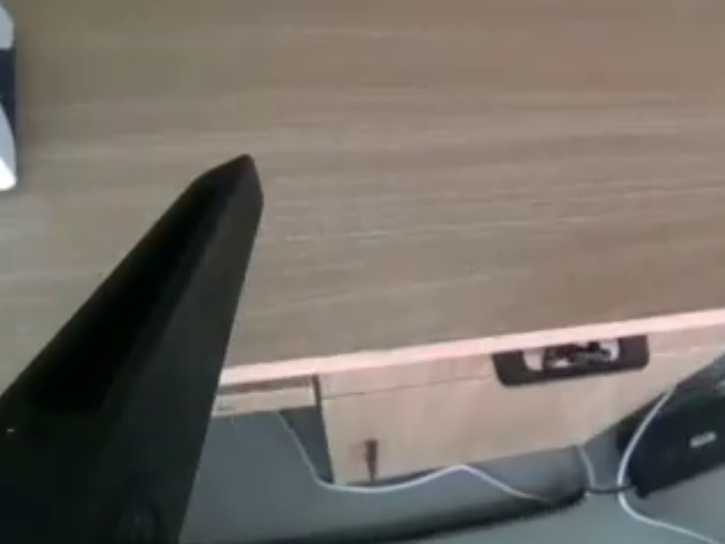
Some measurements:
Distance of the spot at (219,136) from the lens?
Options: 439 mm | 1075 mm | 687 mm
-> 439 mm
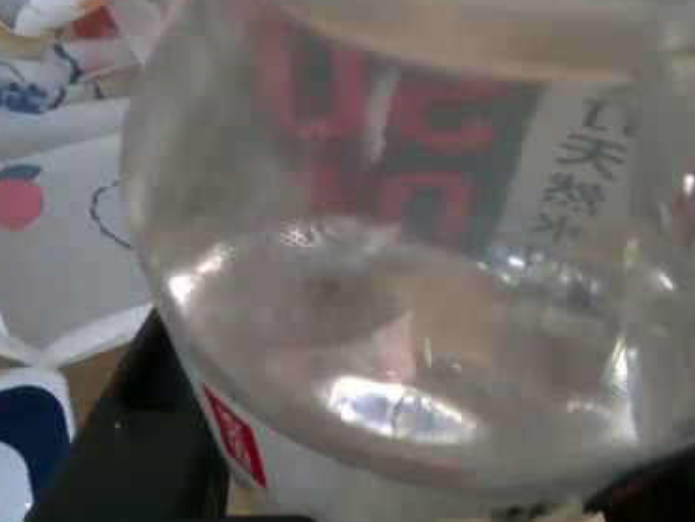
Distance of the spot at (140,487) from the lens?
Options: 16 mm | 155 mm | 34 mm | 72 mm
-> 72 mm
